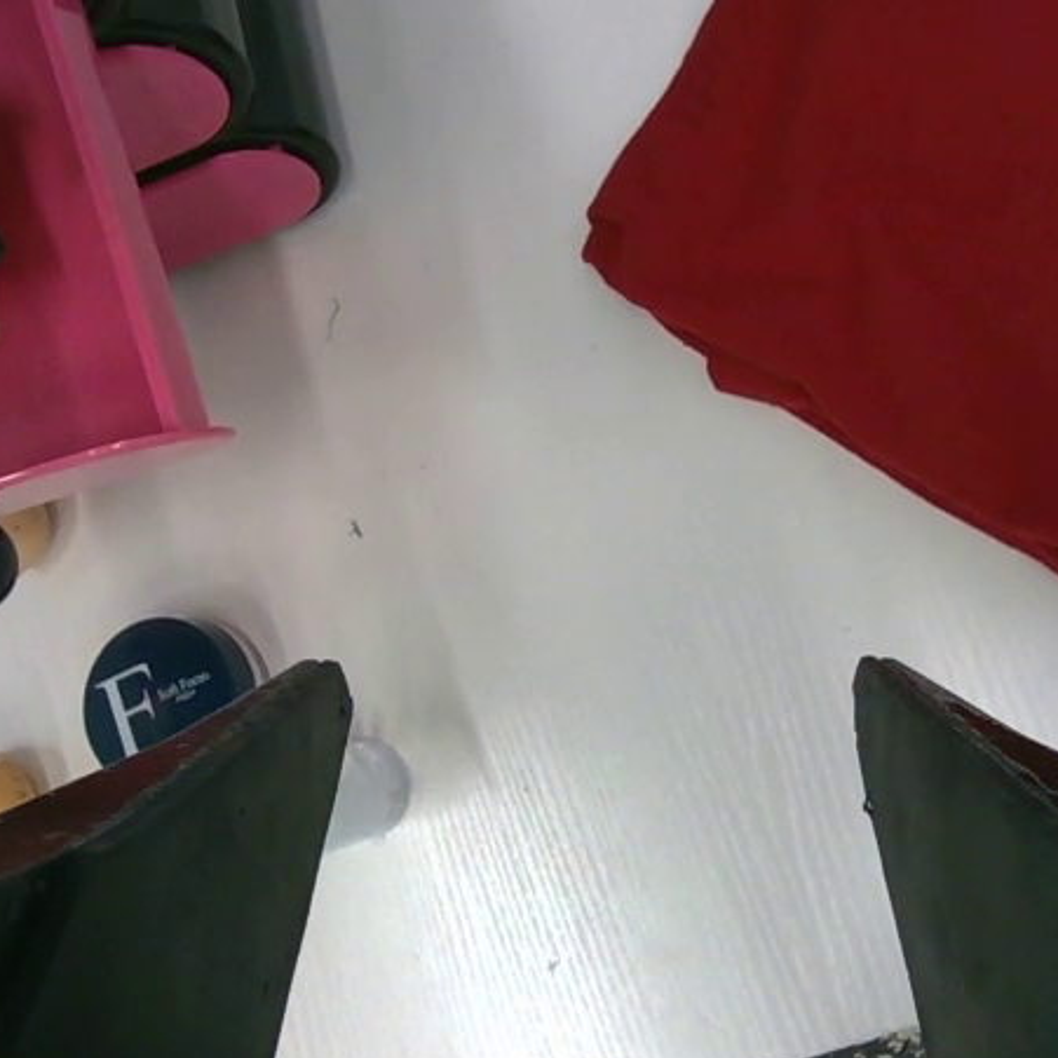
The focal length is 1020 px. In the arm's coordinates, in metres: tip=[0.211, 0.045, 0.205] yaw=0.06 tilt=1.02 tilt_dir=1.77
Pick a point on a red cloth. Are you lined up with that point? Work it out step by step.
Red cloth: pixel (1019, 228)
Where the gripper would land if lowered straight down: (734, 684)
Error right in the image: about 0.094 m
Error up in the image: about 0.141 m
Image right, in the arm's axes = (cos(yaw), sin(yaw)) = (cos(0.06), sin(0.06)) = (0.998, 0.060)
Image up, in the arm's axes = (-sin(yaw), cos(yaw)) = (-0.060, 0.998)
Move = error right * image right + error up * image up = 0.094 * (0.998, 0.060) + 0.141 * (-0.060, 0.998) = (0.085, 0.146) m
Goal = tip + move = (0.211, 0.045) + (0.085, 0.146) = (0.296, 0.191) m
Distance to move = sqrt(0.085^2 + 0.146^2) = 0.169 m
Lined up (within 0.02 m)? 0.169 >= 0.02, so no
